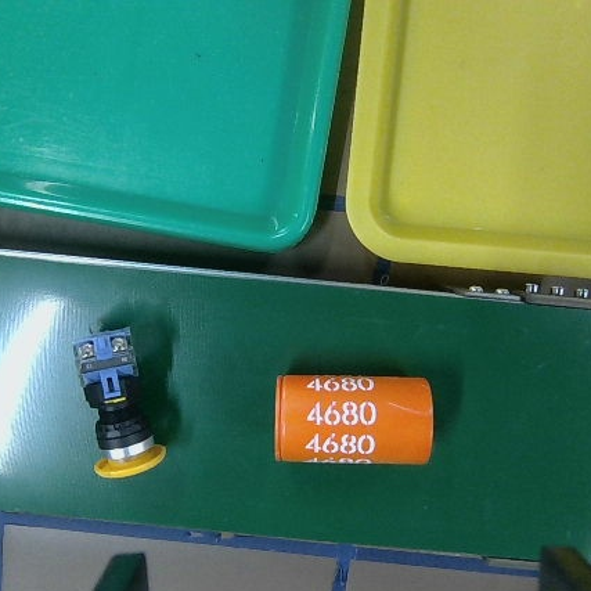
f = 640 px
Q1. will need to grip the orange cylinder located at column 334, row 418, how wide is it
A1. About 4.4 centimeters.

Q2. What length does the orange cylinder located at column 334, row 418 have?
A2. My estimate is 8.0 centimeters.

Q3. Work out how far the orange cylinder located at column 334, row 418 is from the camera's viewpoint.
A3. Looks like 32.5 centimeters.

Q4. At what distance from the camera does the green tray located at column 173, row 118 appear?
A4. Around 40.2 centimeters.

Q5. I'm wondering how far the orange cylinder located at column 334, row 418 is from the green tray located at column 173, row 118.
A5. Roughly 21.7 centimeters in a straight line.

